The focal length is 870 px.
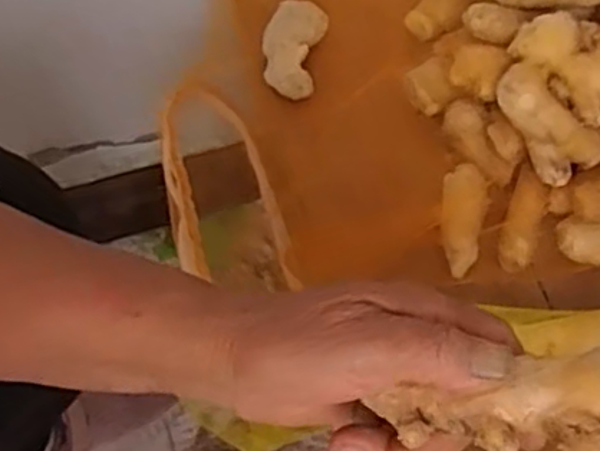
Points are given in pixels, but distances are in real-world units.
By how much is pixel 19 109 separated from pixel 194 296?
0.52 m

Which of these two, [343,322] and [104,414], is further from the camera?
[104,414]

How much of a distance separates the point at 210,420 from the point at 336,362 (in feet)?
2.00

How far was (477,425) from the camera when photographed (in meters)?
0.32

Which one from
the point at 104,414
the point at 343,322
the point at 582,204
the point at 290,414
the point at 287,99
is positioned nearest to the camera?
the point at 343,322

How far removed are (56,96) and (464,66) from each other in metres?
0.43

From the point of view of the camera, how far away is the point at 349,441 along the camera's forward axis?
0.34 metres

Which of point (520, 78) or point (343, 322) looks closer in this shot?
point (343, 322)

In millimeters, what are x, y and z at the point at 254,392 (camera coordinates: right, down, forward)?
(-17, 65, 338)

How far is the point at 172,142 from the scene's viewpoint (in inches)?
24.45

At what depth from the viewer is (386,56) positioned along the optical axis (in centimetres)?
55.3

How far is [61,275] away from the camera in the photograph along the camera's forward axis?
36.2 cm

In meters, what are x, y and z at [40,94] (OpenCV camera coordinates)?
(-0.234, -0.119, 0.802)

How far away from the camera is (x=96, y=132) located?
33.70 inches

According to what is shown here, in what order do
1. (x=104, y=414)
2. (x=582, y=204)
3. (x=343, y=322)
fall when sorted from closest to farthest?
(x=343, y=322)
(x=582, y=204)
(x=104, y=414)

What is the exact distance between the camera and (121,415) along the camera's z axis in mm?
836

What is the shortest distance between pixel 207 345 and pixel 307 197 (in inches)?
8.05

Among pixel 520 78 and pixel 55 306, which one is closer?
pixel 55 306

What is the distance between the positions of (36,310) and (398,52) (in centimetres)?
30.1

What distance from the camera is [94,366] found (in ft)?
1.19

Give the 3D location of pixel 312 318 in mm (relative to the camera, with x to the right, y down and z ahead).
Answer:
(5, 34, 322)

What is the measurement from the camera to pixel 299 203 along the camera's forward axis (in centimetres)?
53.0

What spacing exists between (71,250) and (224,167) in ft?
1.78
